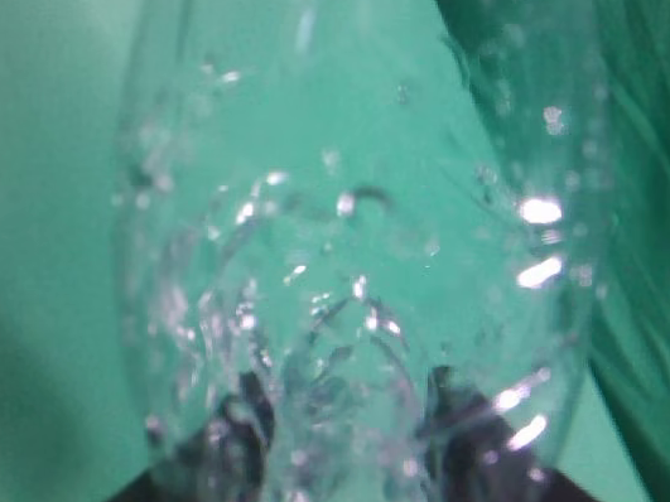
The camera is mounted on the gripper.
**Question:** Estimate the real-world distance between the surface at (14, 67) and the surface at (664, 318).
**Answer:** around 14.4 inches

**Question:** Estimate the real-world distance between the surface at (109, 483) and the surface at (88, 469).
**Answer:** around 0.3 inches

**Question:** Estimate the real-world distance between the surface at (68, 269) and the surface at (1, 217).
**Answer:** around 1.0 inches

**Question:** How much distance separates the camera from the surface at (1, 217)?
**Answer:** around 7.6 inches

**Question:** Could you figure out which of the surface at (664, 318) and the surface at (68, 269) is farther away?
**Answer:** the surface at (664, 318)

**Question:** Work out how far the surface at (88, 469) is from the camera's viewpoint.
**Answer:** around 7.5 inches

**Question:** The surface at (14, 67) is less than 10 inches from camera, true? Reply YES or NO.
**Answer:** YES

